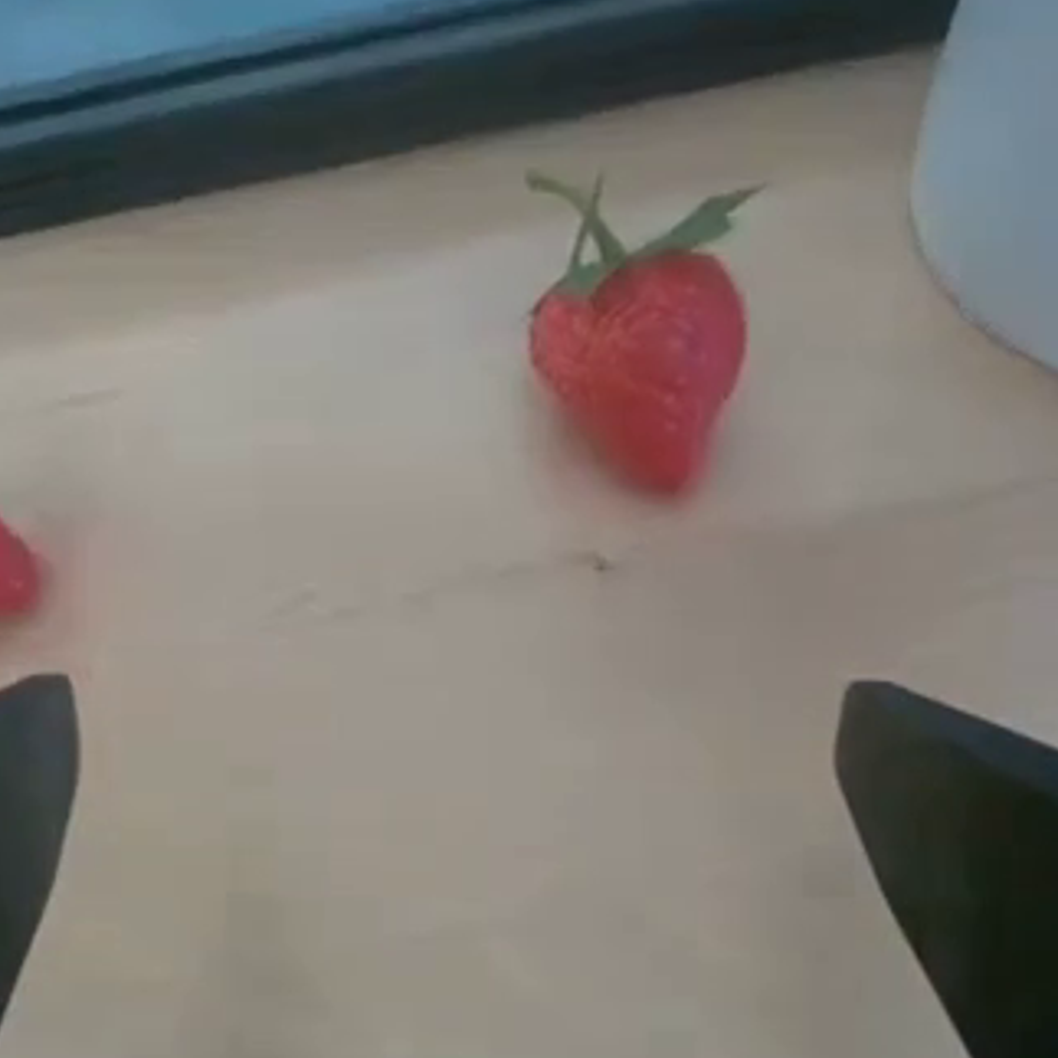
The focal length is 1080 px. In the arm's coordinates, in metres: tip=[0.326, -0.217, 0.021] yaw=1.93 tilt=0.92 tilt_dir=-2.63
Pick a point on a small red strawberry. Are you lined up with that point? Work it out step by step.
Small red strawberry: at (640, 316)
Going straight down, the gripper lands at: (518, 836)
Offset right in the image ~ 0.024 m
Offset up in the image ~ 0.066 m
Image right, in the arm's axes = (cos(yaw), sin(yaw)) = (cos(1.93), sin(1.93)) = (-0.352, 0.936)
Image up, in the arm's axes = (-sin(yaw), cos(yaw)) = (-0.936, -0.352)
Move = offset right * image right + offset up * image up = 0.024 * (-0.352, 0.936) + 0.066 * (-0.936, -0.352) = (-0.070, -0.001) m
Goal = tip + move = (0.326, -0.217) + (-0.070, -0.001) = (0.256, -0.218) m
Length of the move = sqrt((-0.070)**2 + (-0.001)**2) = 0.070 m
Lined up (within 0.02 m)? 0.070 >= 0.02, so no
